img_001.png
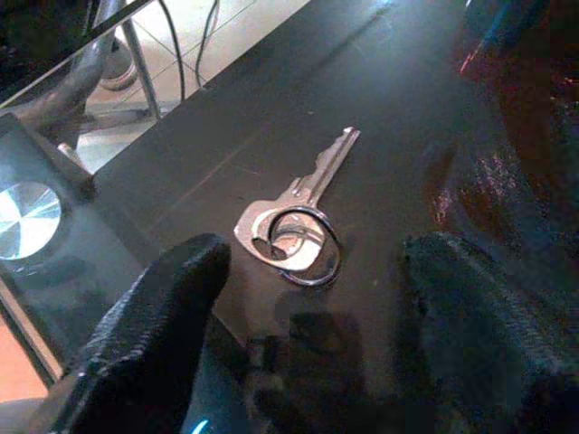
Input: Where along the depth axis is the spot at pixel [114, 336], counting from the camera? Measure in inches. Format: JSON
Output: {"answer_in": 2.4}
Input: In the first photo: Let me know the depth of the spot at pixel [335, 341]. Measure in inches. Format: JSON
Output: {"answer_in": 4.7}
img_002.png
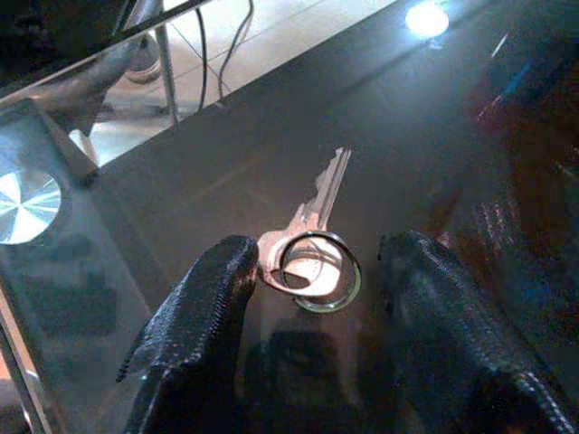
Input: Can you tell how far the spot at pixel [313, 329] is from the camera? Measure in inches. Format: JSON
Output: {"answer_in": 4.9}
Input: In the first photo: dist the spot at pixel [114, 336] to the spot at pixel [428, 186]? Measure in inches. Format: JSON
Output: {"answer_in": 5.0}
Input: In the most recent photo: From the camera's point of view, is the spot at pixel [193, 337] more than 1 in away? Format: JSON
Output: {"answer": true}
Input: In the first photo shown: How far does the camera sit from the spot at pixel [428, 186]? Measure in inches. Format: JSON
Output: {"answer_in": 5.9}
